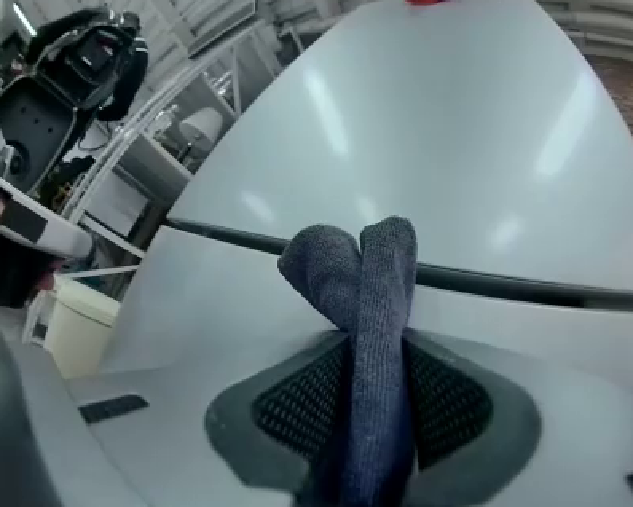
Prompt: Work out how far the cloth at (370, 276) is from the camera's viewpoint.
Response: 0.104 metres

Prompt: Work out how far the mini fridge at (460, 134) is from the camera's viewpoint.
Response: 0.155 metres

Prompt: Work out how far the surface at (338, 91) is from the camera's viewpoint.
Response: 0.269 metres

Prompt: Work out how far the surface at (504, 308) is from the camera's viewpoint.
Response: 0.099 metres

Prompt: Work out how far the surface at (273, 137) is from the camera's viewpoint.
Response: 0.278 metres

